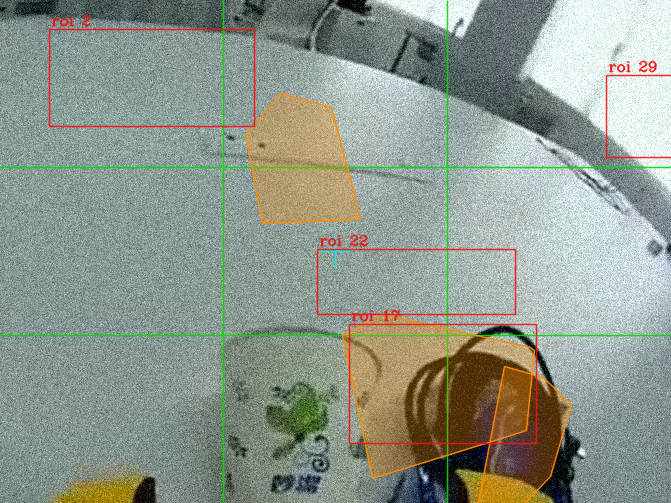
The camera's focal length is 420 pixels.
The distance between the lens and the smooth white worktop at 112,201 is 11 inches.
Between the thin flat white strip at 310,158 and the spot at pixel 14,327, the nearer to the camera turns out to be the spot at pixel 14,327.
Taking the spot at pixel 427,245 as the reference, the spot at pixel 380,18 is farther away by 121 inches.
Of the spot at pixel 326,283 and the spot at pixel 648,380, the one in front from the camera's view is the spot at pixel 326,283.
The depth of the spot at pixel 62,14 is 28 inches.
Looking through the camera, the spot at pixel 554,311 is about 16 inches away.
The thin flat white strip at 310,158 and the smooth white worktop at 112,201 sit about 9 inches from each other.
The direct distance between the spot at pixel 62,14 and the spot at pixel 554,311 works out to 44 inches.
